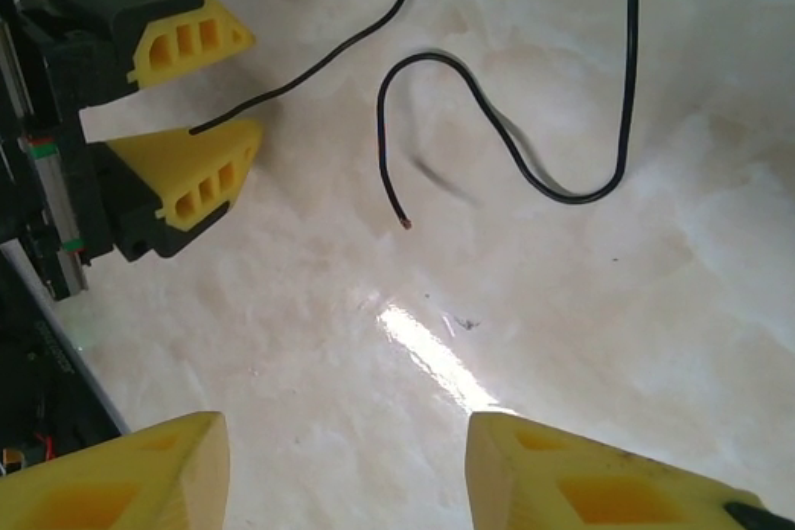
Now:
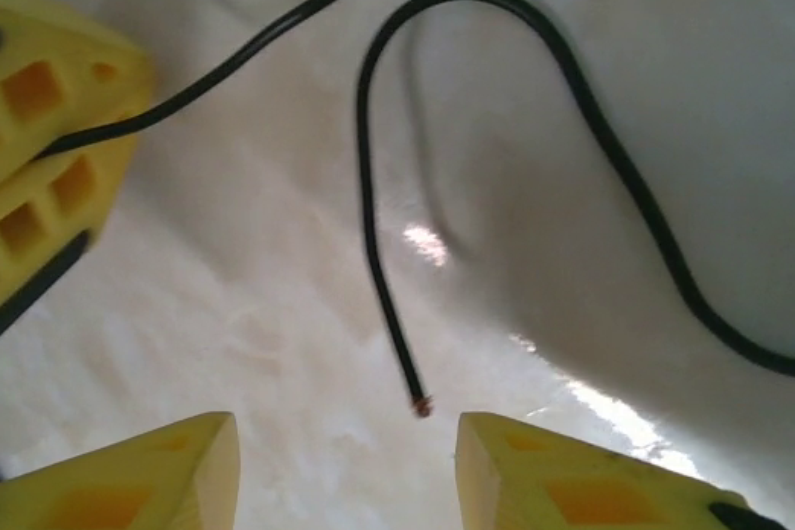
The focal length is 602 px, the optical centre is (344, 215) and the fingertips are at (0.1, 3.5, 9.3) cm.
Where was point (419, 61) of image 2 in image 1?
[411, 90]
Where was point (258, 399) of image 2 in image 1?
[313, 288]
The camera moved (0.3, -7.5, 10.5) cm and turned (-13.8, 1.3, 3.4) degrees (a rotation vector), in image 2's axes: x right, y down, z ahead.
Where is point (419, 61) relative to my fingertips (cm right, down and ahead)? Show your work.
Match in image 1: (411, 90)
Lens distortion: small
With the camera's turn undone = (411, 90) rotated by (13.8, -1.3, -3.4) degrees = (390, -76)
Disparity in y = -76 - 61 = -137 px
Pixels from centre = -76 - 215 = -291 px
Depth = (focal length * move down - pixels from centre * move ahead) / disparity = (602 * (-7.5) - (-291) * 10.5) / (-137) = (-4515 - (-3055.5)) / (-137) = -1459.5 / (-137) = 10.7 cm
Right of the camera = (x - centre x) * depth / focal length = (419 - 344) * 10.7 / 602 = 1.3 cm
Down from the camera = (y - centre y) * depth / focal length = (61 - 215) * 10.7 / 602 = -2.7 cm
From the fingertips = (right, down, depth) - fingertips = (1.3, -2.7, 10.7) - (0.1, 3.5, 9.3) = (1.2, -6.2, 1.4) cm
Would the fingertips close on that exact spot? no
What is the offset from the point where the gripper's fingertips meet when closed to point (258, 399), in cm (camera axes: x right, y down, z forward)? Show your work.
Match in image 1: (313, 288)
Lens distortion: small
With the camera's turn undone = (313, 288) rotated by (13.8, -1.3, -3.4) degrees = (299, 145)
Disparity in y = 145 - 399 = -254 px
Pixels from centre = 145 - 215 = -70 px
Depth = (focal length * move down - pixels from centre * move ahead) / disparity = (602 * (-7.5) - (-70) * 10.5) / (-254) = (-4515 - (-735)) / (-254) = -3780 / (-254) = 14.9 cm
Right of the camera = (x - centre x) * depth / focal length = (258 - 344) * 14.9 / 602 = -2.1 cm
Down from the camera = (y - centre y) * depth / focal length = (399 - 215) * 14.9 / 602 = 4.6 cm
From the fingertips = (right, down, depth) - fingertips = (-2.1, 4.6, 14.9) - (0.1, 3.5, 9.3) = (-2.2, 1.1, 5.6) cm
Would the fingertips close on that exact spot? no
